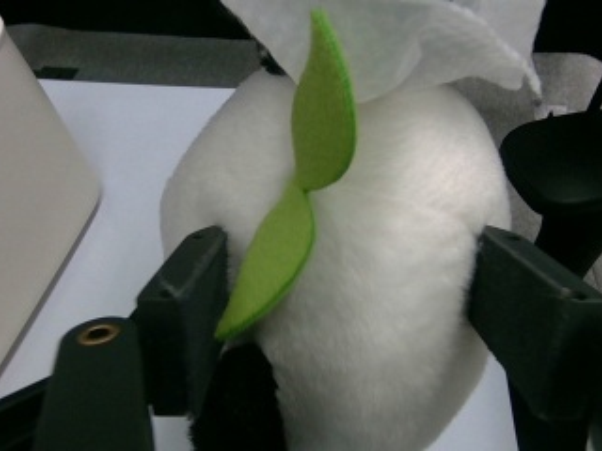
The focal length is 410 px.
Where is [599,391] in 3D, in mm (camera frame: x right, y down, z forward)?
(49, 27, 65)

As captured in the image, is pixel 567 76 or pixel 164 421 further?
pixel 567 76

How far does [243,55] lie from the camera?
4.737 ft

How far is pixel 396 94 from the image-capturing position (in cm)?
10.6

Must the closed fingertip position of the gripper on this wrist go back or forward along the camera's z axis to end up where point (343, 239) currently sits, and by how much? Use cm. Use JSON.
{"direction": "back", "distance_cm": 3.1}

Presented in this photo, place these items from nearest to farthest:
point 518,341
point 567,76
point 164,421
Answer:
1. point 518,341
2. point 164,421
3. point 567,76

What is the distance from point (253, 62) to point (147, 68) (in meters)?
0.363

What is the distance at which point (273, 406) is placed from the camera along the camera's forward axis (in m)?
0.087

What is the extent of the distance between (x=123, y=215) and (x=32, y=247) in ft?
0.242

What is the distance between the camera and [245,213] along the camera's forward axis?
0.091 metres

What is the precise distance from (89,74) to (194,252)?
1.591m

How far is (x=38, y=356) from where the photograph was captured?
0.904 feet

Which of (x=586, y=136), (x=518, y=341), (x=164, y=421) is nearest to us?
(x=518, y=341)

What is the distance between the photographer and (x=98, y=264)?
1.026 feet

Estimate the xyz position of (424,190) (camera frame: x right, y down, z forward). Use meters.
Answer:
(0.026, -0.007, 0.084)

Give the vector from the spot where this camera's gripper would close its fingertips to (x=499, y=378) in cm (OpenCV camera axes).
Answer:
(11.3, 9.0, 14.2)

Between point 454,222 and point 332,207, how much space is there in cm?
2.6

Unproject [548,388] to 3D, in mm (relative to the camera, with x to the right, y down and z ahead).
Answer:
(43, 28, 68)

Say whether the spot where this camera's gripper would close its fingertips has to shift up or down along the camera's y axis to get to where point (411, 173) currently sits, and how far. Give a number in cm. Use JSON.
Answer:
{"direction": "up", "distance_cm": 1.9}

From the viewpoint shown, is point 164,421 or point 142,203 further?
point 142,203

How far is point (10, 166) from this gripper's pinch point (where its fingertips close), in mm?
233

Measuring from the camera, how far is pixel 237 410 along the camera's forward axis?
3.25 inches

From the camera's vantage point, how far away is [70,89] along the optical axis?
1.396ft

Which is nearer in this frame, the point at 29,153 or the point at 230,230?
the point at 230,230

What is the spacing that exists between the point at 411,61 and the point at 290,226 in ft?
0.168

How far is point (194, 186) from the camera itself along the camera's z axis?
9.7 cm
